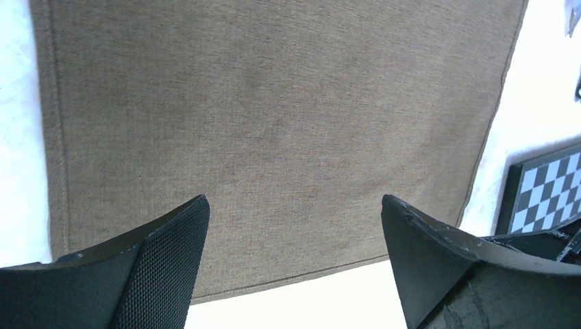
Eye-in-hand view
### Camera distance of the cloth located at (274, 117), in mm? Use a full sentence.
The distance from the camera to the cloth located at (274, 117) is 248 millimeters.

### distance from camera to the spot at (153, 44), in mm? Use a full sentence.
From the lens, the spot at (153, 44) is about 193 millimeters away.

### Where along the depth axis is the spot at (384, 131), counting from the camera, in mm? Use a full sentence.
Looking through the camera, the spot at (384, 131) is about 312 millimeters away.

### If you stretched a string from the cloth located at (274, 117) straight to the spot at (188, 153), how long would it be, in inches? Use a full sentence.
The cloth located at (274, 117) and the spot at (188, 153) sit about 2.9 inches from each other.

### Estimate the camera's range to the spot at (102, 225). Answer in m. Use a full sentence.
Relative to the camera, the spot at (102, 225) sits at a depth of 0.209 meters.

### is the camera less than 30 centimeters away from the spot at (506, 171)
no

